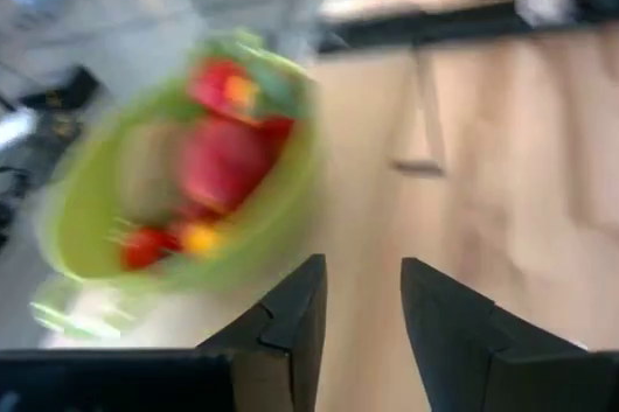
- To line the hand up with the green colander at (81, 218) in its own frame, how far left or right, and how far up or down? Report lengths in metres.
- 0.146 m left / 0.021 m down
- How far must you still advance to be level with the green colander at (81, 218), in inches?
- About 3.7 in
